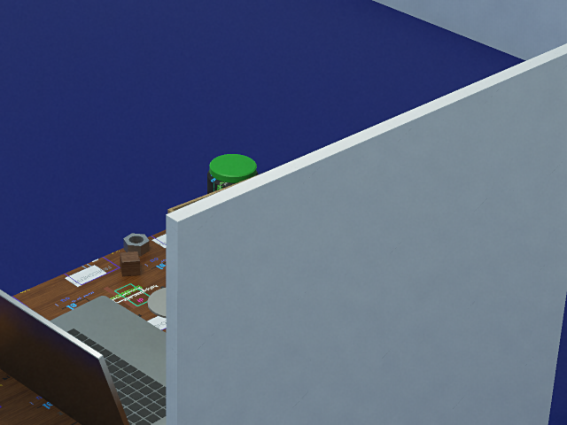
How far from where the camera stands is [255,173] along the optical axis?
2.899m

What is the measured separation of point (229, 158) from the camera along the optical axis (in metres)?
2.921

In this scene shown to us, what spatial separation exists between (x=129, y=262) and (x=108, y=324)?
0.162 metres

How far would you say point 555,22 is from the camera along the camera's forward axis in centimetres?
529.5

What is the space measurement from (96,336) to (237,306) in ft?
2.132

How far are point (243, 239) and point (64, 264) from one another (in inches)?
92.86

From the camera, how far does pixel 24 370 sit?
8.160 ft

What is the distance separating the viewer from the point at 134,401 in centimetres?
248.6

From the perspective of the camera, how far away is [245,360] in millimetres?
2082

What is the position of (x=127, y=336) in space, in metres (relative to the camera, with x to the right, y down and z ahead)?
(-0.243, 0.193, 2.630)

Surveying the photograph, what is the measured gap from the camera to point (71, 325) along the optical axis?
8.701 feet

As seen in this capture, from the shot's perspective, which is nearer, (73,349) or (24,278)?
(73,349)

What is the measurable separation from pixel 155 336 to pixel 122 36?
297.2 centimetres

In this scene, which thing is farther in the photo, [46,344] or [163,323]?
[163,323]

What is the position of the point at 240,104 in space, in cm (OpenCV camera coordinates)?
(-12.9, -32.6, 509.8)

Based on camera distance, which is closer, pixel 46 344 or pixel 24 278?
pixel 46 344

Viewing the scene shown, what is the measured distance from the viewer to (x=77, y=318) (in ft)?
8.759
